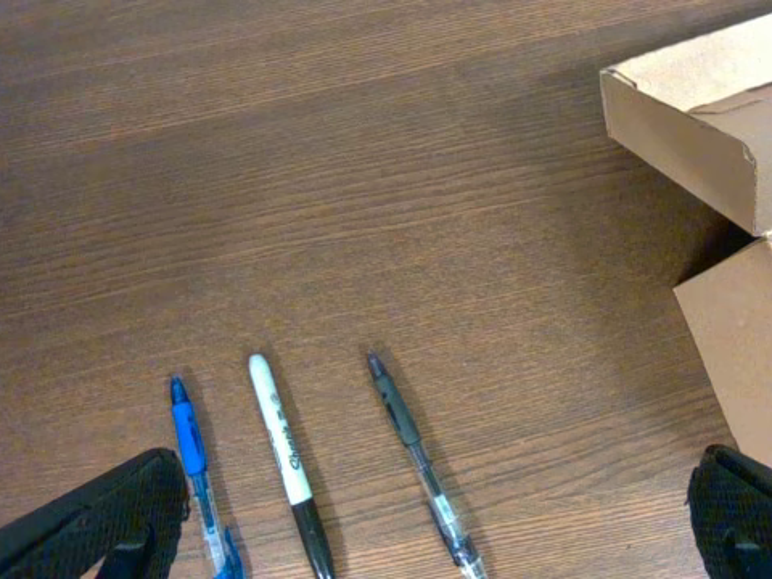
<question>Based on the wrist camera, what up or down move of the end effector aligns it with the blue pen (cm)? Don't use digits.</question>
<answer>down: eighteen centimetres</answer>
<question>You're trying to reach the blue pen. Move left or right?</question>
<answer>left</answer>
<question>how far ahead of the gripper tips is the blue pen along its axis
Measure in cm. Don't use digits.</question>
<answer>twelve centimetres</answer>
